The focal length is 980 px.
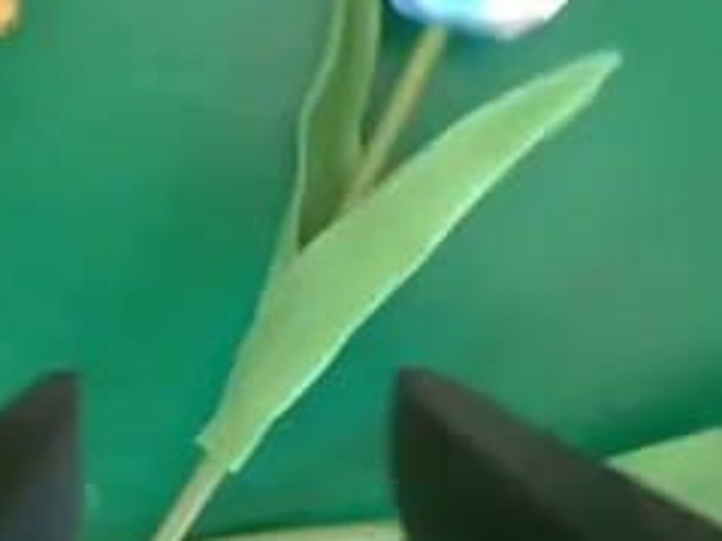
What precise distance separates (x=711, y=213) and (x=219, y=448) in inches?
4.40

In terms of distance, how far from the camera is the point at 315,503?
0.213m

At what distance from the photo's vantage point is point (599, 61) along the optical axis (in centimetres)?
20.8

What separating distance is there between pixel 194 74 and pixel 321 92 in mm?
27

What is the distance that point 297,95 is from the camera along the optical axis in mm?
204

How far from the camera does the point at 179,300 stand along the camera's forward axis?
204mm

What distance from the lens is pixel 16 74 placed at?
195 millimetres

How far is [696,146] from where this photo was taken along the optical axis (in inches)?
8.51

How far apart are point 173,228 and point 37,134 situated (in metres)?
0.035

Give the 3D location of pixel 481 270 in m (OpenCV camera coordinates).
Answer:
(0.024, 0.000, 0.213)

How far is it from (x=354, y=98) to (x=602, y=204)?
5.5cm

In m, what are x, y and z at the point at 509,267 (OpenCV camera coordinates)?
(0.029, -0.001, 0.213)

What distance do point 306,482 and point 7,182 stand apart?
3.55 inches

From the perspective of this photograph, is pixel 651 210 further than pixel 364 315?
Yes

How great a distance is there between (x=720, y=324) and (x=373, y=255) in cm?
7.7

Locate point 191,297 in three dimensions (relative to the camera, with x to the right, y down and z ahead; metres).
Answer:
(-0.036, 0.006, 0.204)

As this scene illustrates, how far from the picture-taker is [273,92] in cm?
20.3

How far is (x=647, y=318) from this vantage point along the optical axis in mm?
218

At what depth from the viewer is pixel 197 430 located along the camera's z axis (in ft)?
0.680
